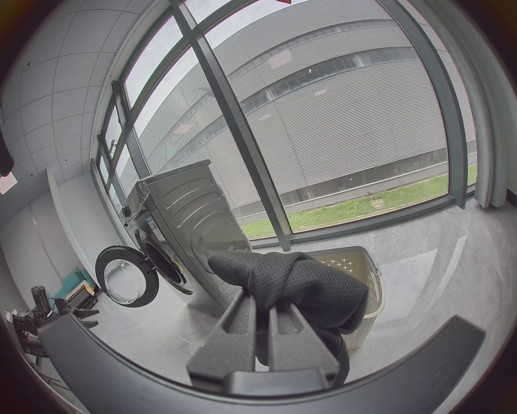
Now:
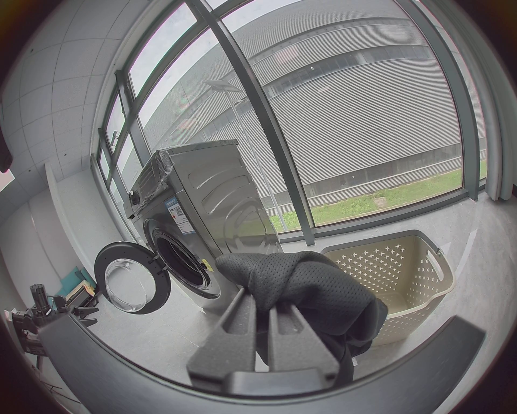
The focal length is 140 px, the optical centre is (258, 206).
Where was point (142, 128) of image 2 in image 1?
[138, 138]
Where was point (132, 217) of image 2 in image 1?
[125, 225]
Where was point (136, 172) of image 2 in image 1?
[133, 179]
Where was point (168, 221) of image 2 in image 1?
[150, 231]
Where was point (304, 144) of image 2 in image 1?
[278, 157]
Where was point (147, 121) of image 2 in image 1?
[142, 130]
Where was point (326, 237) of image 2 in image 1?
[302, 244]
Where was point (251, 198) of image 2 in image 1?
[220, 210]
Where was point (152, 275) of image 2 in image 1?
[143, 273]
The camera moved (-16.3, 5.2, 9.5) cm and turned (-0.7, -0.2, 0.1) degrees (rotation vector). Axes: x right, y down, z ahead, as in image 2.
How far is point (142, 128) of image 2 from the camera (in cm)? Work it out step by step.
Same point in image 1: (138, 138)
Lens distortion: too large to triangulate
Estimated depth ≈ 132.1 cm
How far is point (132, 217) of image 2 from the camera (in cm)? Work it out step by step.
Same point in image 1: (125, 225)
Lens distortion: too large to triangulate
Estimated depth ≈ 55.2 cm
